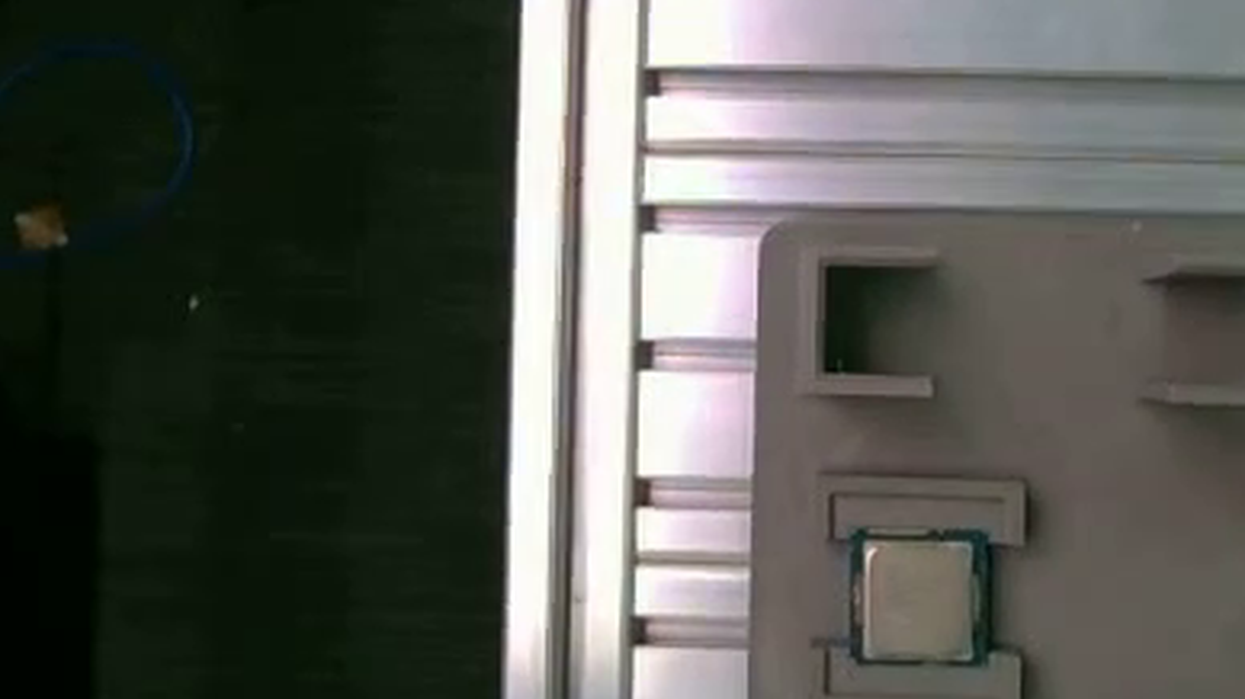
Operator: How far does the camera sit from the grey fixture block (cm)?
Robot: Roughly 35.8 cm.
Operator: At what distance from the camera does the cpu appear (cm)?
Robot: 34.5 cm from the camera.
Operator: narrower than 5 cm, the cpu? (Y/N)
Robot: Y.
Operator: How far is the cpu at pixel (916, 594) away from the grey fixture block at pixel (1131, 498) (cm)?
Robot: Roughly 6.8 cm in a straight line.
